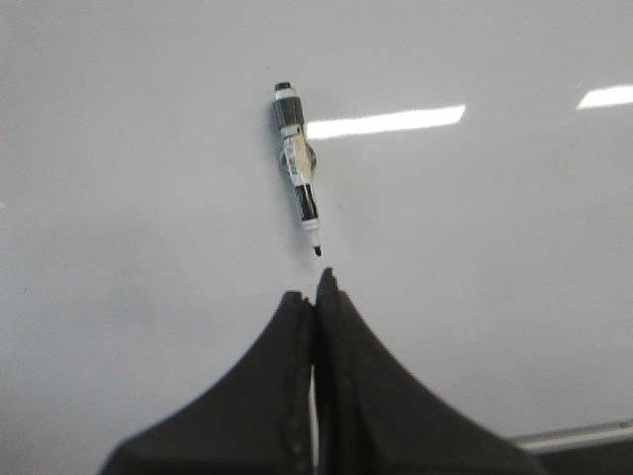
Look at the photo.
How far does the camera sit from point (84, 108) in cm? Round it. Just the number.
39
How far does the camera sit from point (339, 132) in cm? Round it. Just the number.
41
How far does the camera sit from point (107, 269) in cm? Round it. Just the number.
41
How far does the camera sit from point (297, 137) in cm? Round it. Just the number.
38
How far does the camera sit from point (388, 186) in cm? Round it. Just the number.
42
How far does the camera sit from point (513, 376) in cm? Round it. Just the number.
44
